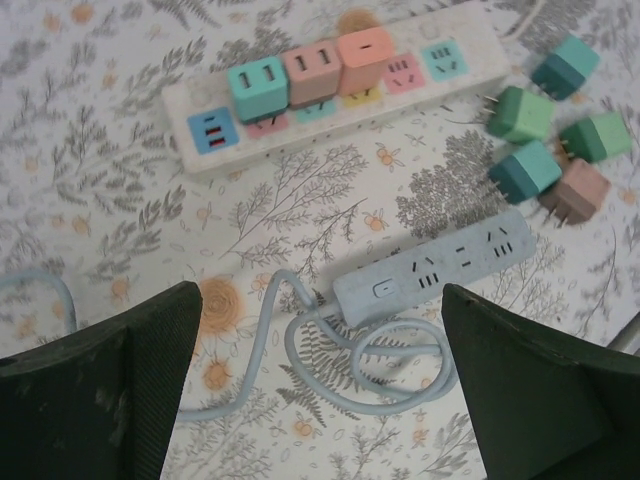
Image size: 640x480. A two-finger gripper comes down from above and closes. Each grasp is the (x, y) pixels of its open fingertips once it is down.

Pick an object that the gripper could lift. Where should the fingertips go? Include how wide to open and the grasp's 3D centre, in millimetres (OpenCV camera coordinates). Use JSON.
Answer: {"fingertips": [[272, 53], [356, 111]], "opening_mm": 82, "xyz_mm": [-1, -127, 312]}

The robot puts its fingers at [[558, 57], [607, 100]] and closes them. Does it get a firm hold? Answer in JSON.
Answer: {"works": false, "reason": "finger_hits_object"}

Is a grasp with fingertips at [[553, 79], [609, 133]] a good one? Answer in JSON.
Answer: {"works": false, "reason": "finger_hits_object"}

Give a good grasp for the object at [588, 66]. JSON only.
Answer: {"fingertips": [[535, 51], [585, 93]]}

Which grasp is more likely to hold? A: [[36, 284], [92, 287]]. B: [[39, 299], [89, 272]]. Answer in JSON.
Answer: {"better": "B", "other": "slips"}

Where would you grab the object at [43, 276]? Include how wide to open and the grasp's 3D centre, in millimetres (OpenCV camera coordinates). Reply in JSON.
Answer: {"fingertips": [[51, 300], [91, 278]], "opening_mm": 34, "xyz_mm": [-194, 39, 307]}

